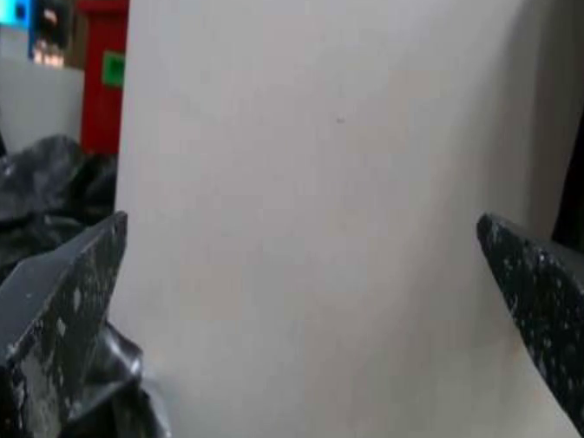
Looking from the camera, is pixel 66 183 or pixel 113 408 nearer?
pixel 113 408

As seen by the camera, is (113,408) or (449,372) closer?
(113,408)

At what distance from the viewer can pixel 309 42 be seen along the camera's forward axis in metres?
0.47

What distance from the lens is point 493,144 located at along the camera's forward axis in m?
0.45

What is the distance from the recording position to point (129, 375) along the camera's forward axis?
40.2 cm

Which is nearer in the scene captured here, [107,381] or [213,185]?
[107,381]

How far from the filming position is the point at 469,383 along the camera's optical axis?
47.7 cm

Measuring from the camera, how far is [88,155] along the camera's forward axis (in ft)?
1.99

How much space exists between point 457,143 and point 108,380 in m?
0.40

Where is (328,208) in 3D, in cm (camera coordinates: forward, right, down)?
(48.6, 4.1, -0.9)

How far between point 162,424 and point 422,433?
0.973 feet

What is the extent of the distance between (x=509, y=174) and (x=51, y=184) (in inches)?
22.89

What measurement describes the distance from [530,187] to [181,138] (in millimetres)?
389

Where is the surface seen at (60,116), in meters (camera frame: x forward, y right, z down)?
(0.786, -0.449, -0.149)

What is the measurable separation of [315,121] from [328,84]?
3.4 cm

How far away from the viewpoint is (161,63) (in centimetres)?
50.8

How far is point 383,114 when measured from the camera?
0.46 meters

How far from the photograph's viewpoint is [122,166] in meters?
0.53

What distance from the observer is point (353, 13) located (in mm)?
460

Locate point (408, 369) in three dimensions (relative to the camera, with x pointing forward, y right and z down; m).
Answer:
(0.488, 0.131, 0.128)

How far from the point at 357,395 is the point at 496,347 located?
0.512 feet
